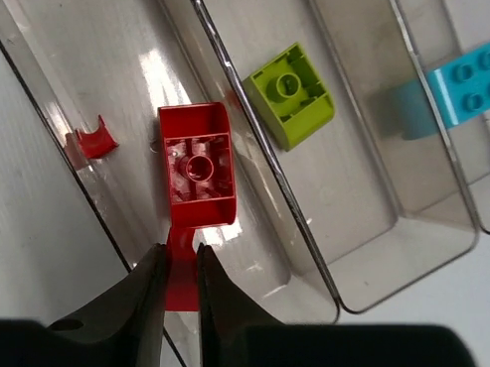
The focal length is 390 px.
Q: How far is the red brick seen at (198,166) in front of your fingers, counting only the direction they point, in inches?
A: 2.1
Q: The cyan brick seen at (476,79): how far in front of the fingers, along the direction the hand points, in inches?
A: 3.8
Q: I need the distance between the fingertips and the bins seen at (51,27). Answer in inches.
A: 5.8
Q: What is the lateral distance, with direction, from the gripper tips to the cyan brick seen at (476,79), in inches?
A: 5.8 right
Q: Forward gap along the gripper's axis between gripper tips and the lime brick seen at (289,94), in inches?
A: 3.8
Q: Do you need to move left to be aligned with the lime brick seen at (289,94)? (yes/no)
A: no
